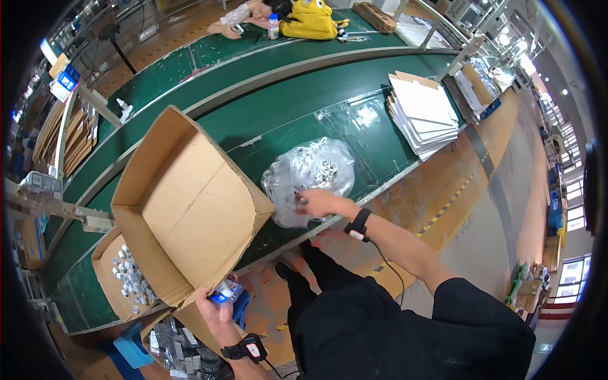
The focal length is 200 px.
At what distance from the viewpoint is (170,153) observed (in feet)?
1.786

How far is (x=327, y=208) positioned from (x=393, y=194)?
4.337 feet

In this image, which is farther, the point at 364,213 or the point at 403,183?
the point at 403,183

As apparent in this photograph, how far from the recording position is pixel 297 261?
50.31 inches

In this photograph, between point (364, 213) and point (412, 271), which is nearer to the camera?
point (412, 271)

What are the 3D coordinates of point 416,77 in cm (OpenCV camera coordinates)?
(64.5, -62.3, 83.5)

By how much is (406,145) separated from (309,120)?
0.453 m

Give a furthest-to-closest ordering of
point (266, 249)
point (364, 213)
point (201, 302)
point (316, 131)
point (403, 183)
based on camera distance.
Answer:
point (403, 183), point (316, 131), point (266, 249), point (364, 213), point (201, 302)

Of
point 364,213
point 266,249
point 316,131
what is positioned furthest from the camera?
point 316,131

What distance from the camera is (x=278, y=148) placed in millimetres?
710

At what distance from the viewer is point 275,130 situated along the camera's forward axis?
734 mm

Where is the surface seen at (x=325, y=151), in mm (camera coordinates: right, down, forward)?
(81, -126, 680)

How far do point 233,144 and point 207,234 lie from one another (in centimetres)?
35.8

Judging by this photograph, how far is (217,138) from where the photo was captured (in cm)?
70.7

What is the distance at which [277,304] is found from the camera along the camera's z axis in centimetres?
120.2

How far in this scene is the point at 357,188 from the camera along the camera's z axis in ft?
2.347

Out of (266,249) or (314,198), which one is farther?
(266,249)

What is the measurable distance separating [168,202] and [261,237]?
0.341 metres

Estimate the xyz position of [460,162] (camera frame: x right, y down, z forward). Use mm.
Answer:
(1936, -307, 1785)

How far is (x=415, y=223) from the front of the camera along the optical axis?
1528mm

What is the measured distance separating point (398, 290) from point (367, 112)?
1421 millimetres

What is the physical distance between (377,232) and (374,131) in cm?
52.8

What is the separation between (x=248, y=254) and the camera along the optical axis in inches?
24.16
